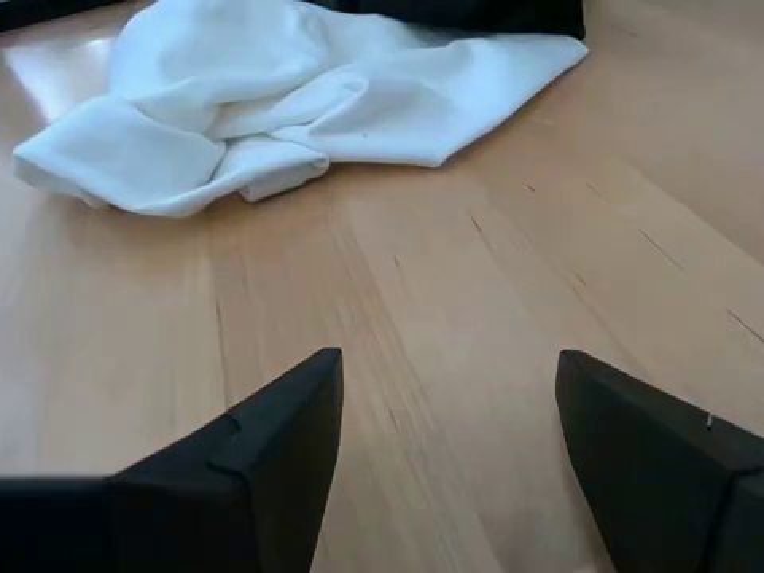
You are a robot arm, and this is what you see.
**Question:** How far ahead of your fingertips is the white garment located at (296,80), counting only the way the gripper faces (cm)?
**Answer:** 13.5 cm forward.

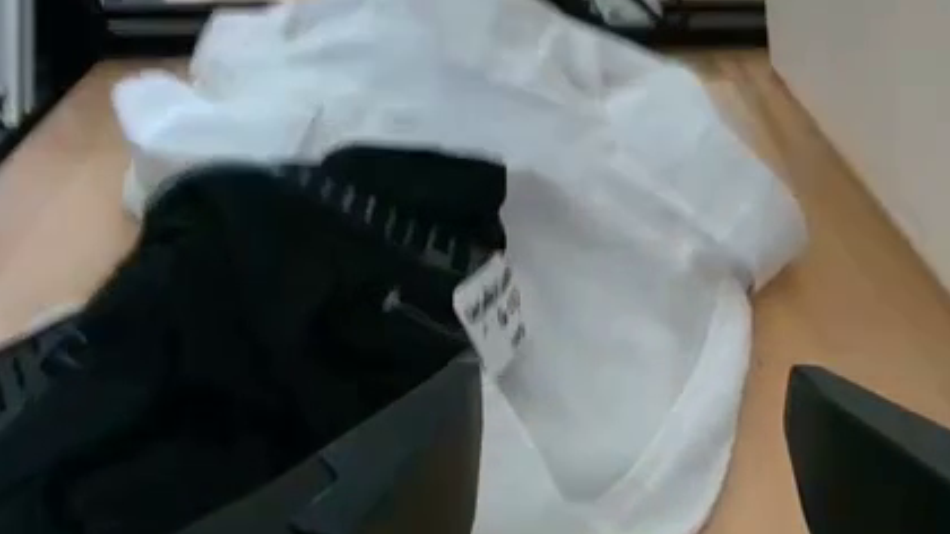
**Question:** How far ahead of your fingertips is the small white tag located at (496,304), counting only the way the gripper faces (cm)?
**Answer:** 16.0 cm forward.

